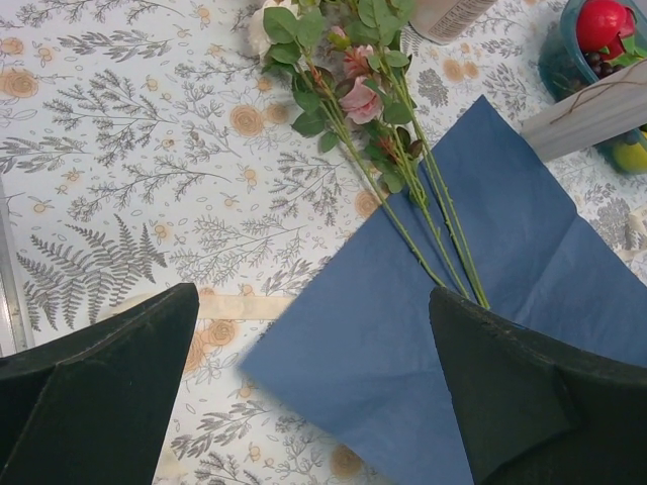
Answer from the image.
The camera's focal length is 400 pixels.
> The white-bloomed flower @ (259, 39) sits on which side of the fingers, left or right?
left
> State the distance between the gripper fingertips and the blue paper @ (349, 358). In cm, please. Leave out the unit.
33.5
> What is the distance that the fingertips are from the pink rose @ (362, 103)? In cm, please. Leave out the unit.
38.6
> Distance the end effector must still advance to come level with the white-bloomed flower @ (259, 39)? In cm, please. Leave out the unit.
39.3
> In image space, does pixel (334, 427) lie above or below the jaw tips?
below
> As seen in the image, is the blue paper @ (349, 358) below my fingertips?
yes
